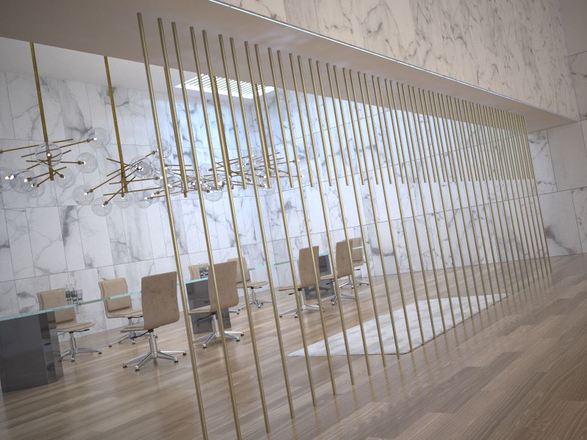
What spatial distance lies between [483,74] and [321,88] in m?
3.13

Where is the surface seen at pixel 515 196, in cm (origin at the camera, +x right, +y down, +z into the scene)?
(453, -48, 1170)

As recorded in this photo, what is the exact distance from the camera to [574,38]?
10.8 metres

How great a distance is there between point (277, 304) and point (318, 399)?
703cm

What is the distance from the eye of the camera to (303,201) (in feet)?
13.3

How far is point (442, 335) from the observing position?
5.43 metres

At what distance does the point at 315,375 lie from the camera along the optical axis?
469 centimetres

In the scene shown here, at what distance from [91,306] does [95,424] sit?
733cm

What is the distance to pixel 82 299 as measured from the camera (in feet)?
22.8

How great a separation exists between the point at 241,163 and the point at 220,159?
1118 cm

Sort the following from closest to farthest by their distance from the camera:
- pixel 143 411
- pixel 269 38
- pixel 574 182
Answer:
pixel 269 38 < pixel 143 411 < pixel 574 182

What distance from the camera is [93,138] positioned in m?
7.45

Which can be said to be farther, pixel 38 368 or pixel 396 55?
pixel 38 368

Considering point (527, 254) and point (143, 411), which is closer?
point (143, 411)

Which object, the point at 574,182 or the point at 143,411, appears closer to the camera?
the point at 143,411

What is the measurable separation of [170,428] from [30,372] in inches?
128

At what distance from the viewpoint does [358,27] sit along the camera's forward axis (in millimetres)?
4518

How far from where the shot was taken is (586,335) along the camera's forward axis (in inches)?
176

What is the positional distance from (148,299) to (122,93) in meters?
7.46

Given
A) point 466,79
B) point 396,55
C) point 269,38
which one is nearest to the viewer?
point 269,38

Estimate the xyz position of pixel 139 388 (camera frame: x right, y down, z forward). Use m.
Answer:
(-1.42, 1.55, 5.36)

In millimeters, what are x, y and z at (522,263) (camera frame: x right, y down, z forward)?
(4357, 834, 10931)

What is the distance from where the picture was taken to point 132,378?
5.93m
